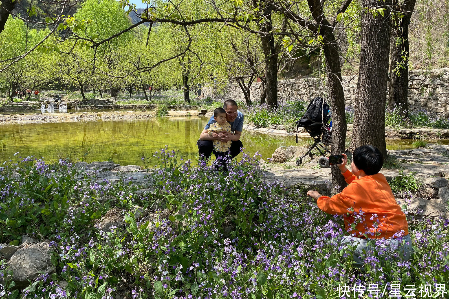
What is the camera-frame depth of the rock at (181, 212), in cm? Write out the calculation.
Edge pixels: (175, 214), (187, 209)
Physical size parallel to the image plane ~ 13.9 cm
Apparent size = sqrt((187 - 175)**2 + (214 - 209)**2) = 13 px
Focal length ~ 290 px
Depth = focal length * physical size / apparent size = 290 * 13.9 / 13 = 310.1 cm
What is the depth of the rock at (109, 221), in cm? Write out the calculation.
Edge pixels: (95, 225), (123, 216)
Physical size parallel to the image plane ~ 30.9 cm
Apparent size = sqrt((123 - 95)**2 + (225 - 216)**2) = 29 px
Depth = focal length * physical size / apparent size = 290 * 30.9 / 29 = 309.0 cm
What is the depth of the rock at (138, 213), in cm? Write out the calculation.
Edge pixels: (130, 210), (148, 210)
Physical size parallel to the image plane ~ 19.6 cm
Apparent size = 148 - 130 = 18 px
Depth = focal length * physical size / apparent size = 290 * 19.6 / 18 = 315.8 cm
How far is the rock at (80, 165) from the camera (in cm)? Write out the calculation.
Edge pixels: (74, 164), (87, 164)
Physical size parallel to the image plane ~ 22.7 cm
Apparent size = 87 - 74 = 13 px
Depth = focal length * physical size / apparent size = 290 * 22.7 / 13 = 506.4 cm
